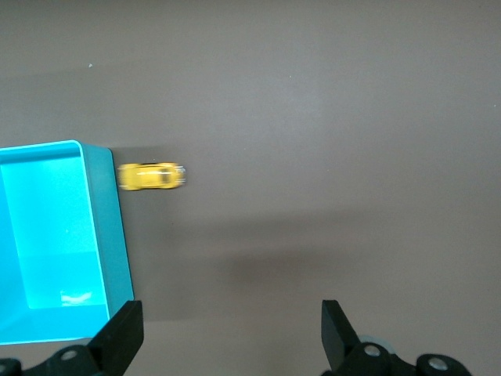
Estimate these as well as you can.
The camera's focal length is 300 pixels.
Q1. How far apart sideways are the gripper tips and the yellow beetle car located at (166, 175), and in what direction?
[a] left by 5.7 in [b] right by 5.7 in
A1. a

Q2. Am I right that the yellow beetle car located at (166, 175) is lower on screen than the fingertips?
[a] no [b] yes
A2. a

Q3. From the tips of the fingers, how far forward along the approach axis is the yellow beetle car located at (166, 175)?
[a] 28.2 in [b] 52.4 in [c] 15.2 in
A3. c

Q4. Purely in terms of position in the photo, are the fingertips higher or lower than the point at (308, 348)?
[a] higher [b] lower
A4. a

